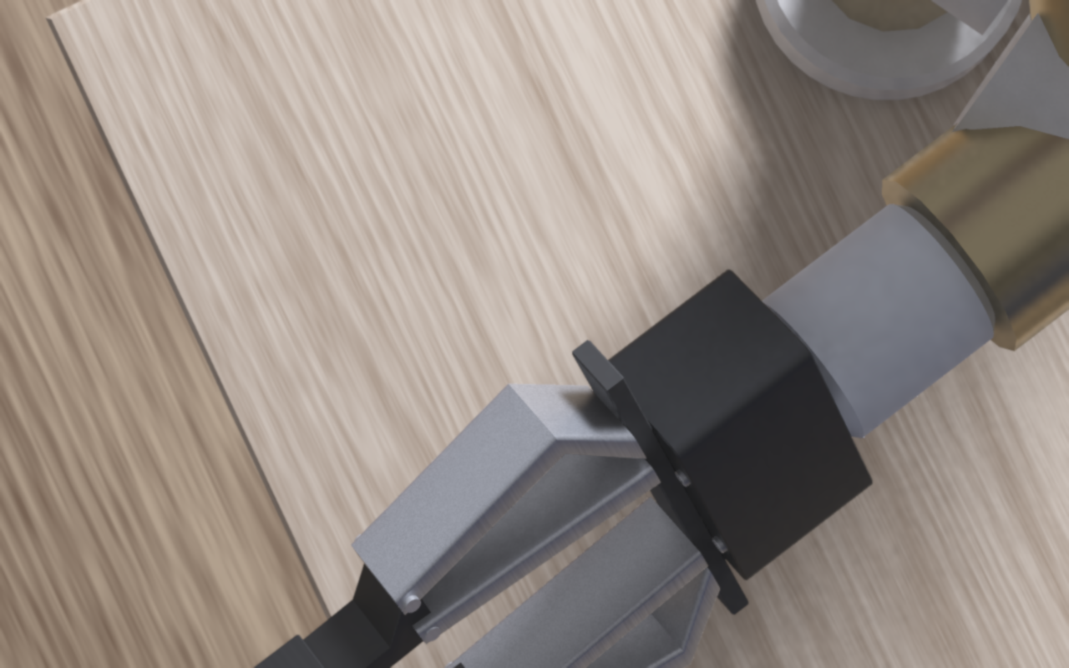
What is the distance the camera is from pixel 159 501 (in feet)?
7.492

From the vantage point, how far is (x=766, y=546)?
98.6cm

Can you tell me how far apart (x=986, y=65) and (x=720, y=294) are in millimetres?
416

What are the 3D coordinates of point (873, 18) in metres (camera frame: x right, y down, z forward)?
(0.122, -0.113, 1.302)

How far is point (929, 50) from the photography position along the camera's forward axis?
4.327 feet

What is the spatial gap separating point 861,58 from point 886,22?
2.3cm

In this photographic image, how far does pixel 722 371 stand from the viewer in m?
0.951

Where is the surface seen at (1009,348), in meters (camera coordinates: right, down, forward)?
(0.130, 0.004, 0.991)

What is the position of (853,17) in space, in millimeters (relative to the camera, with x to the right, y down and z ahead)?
(116, -115, 1315)

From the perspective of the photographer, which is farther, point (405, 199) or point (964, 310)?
point (405, 199)

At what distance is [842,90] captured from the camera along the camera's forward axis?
1345 millimetres

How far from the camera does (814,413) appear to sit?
0.962 metres

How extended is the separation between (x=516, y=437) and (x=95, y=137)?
1.405 m

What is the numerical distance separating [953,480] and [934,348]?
0.380m

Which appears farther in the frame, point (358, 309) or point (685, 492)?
point (358, 309)

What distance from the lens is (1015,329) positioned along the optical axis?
973 millimetres

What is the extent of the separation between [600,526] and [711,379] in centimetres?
39.6

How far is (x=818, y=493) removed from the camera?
98.4 cm

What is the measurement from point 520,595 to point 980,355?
0.193m

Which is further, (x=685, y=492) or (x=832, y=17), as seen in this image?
(x=832, y=17)

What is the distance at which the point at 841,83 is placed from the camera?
4.361 feet
